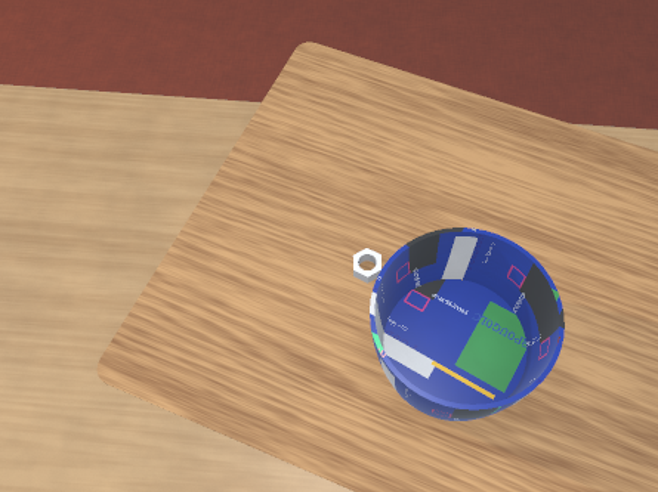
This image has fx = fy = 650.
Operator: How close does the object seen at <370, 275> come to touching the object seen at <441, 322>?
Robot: about 2.6 cm
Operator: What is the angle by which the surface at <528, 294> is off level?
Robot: about 83°
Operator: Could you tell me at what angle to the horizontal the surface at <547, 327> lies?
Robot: about 85°
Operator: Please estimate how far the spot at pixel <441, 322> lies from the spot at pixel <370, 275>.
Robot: about 7.6 cm
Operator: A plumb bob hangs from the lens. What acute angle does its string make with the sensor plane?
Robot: about 62°
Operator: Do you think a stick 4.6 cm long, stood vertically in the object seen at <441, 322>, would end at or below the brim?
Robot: yes
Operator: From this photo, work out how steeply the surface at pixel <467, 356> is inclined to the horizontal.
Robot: about 0°
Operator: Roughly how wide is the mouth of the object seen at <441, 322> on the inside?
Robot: about 14.0 cm
